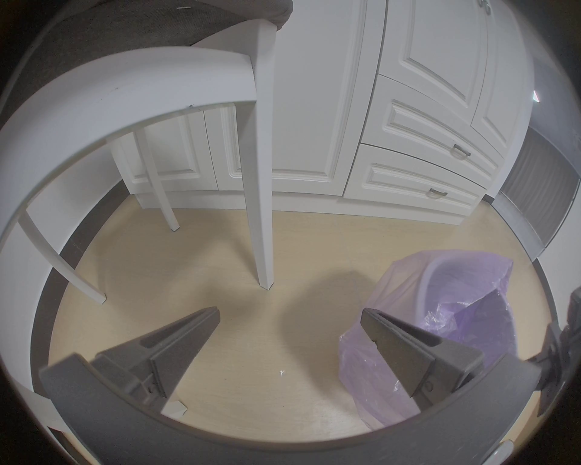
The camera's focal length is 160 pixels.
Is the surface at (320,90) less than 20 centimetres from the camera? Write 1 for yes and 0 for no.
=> 0
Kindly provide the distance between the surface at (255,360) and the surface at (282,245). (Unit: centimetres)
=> About 29.4 centimetres
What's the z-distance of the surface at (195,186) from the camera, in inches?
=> About 17.8 inches
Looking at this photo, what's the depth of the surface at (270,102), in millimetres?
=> About 113 millimetres
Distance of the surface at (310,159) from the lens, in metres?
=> About 0.405 metres
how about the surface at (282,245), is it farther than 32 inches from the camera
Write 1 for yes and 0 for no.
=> 0
